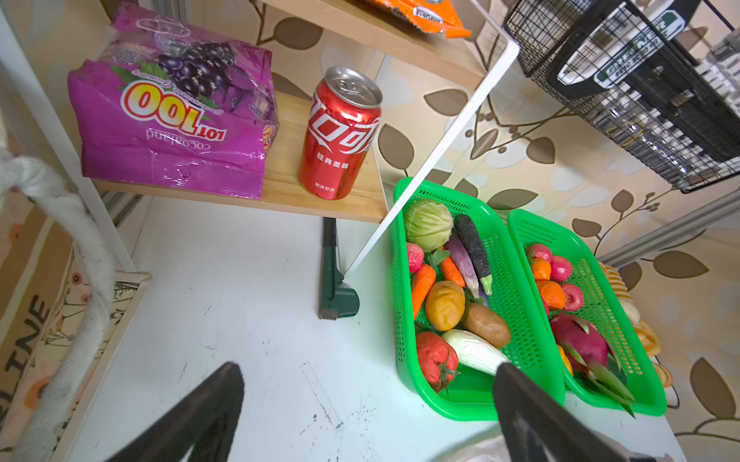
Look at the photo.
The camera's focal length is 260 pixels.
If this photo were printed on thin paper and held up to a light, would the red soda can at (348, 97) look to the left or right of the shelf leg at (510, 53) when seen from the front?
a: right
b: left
b
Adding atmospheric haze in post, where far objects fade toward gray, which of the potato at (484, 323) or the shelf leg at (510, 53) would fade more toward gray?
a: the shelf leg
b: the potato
b
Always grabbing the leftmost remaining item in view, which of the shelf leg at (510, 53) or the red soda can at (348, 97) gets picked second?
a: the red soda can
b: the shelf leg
b
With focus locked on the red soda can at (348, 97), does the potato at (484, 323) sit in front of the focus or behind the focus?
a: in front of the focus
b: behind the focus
b
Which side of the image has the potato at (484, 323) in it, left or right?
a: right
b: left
a
